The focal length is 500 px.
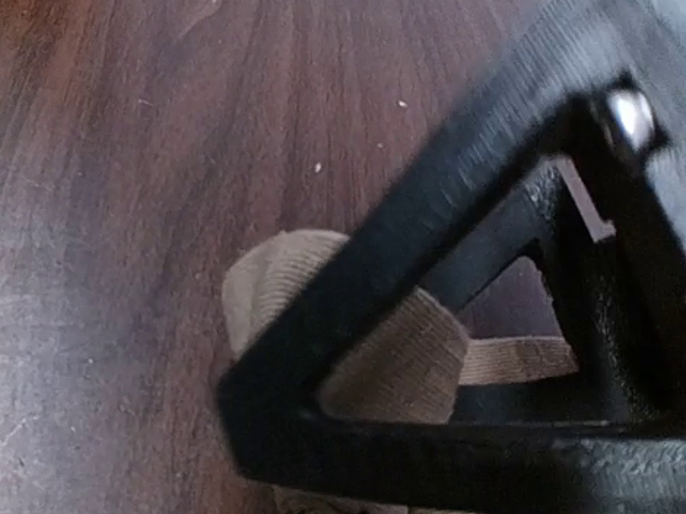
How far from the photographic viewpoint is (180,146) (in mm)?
132

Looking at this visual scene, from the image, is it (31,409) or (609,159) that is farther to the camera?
(31,409)

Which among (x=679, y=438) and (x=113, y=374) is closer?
(x=679, y=438)

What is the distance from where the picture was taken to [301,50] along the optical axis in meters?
0.167

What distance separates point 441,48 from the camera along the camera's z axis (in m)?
0.200

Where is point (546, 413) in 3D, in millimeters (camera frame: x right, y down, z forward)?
(45, 34, 100)

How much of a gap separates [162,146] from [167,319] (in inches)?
1.98

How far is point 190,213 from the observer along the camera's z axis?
0.411 ft

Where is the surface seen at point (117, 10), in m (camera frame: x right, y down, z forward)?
(-0.078, -0.087, 0.146)

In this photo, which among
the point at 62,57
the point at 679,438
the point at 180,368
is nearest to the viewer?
the point at 679,438

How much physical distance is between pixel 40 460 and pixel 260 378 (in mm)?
63

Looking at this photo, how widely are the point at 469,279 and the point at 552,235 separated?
2.2 cm

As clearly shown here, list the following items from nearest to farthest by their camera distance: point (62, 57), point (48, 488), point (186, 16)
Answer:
point (48, 488) < point (62, 57) < point (186, 16)

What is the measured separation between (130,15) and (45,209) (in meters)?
0.081

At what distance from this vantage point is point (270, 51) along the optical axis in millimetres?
161

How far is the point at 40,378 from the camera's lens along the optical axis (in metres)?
0.094

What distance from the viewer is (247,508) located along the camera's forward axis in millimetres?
100

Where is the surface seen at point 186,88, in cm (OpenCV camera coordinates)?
(-4.8, -5.2, 14.2)

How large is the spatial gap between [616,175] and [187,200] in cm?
10.5

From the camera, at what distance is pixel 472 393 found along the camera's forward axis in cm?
10.7

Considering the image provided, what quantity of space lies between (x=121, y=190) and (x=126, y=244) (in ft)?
0.053

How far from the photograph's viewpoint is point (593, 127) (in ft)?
0.163

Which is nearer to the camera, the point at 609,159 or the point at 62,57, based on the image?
the point at 609,159
